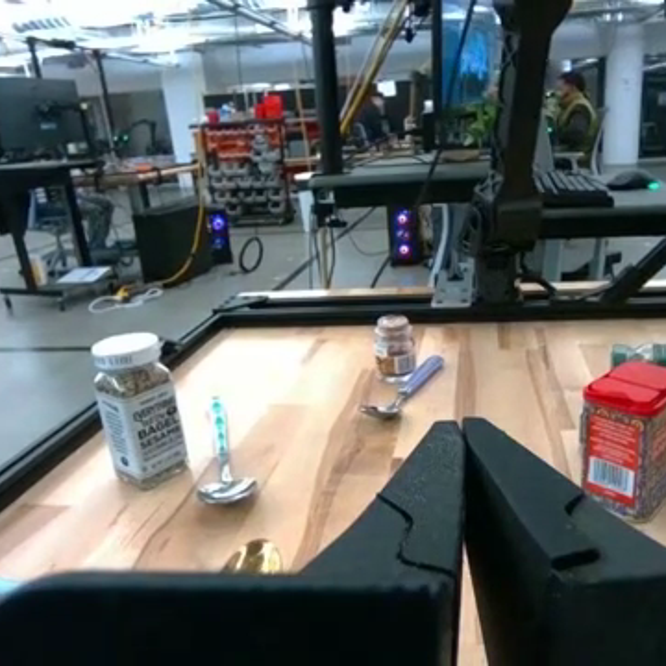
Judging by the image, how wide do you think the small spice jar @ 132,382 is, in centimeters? Approximately 5.2 centimeters
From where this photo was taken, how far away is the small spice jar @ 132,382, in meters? Approximately 0.425 meters
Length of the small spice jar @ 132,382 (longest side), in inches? Approximately 4.5 inches
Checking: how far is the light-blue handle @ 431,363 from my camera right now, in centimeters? Approximately 62.2 centimeters
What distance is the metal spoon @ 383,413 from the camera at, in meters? Approximately 0.518 meters
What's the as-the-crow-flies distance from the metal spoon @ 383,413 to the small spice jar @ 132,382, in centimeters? Approximately 20.2 centimeters
